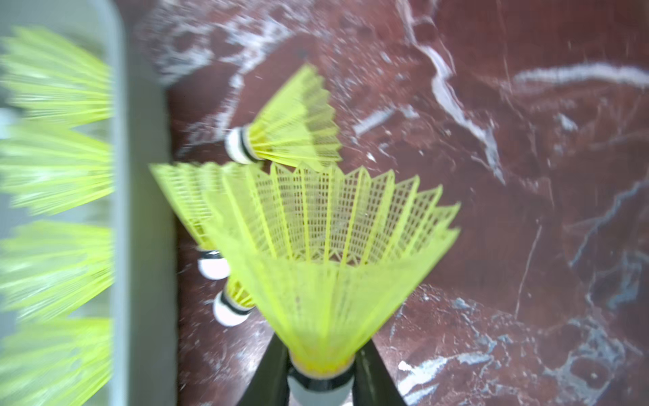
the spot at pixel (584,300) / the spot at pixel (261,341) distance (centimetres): 21.9
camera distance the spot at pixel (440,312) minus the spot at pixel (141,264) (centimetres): 2.7
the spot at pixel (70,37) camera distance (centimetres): 17.7
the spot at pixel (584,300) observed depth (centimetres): 14.8
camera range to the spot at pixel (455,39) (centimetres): 17.7
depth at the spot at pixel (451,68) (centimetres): 17.5
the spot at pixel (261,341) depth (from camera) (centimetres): 16.7
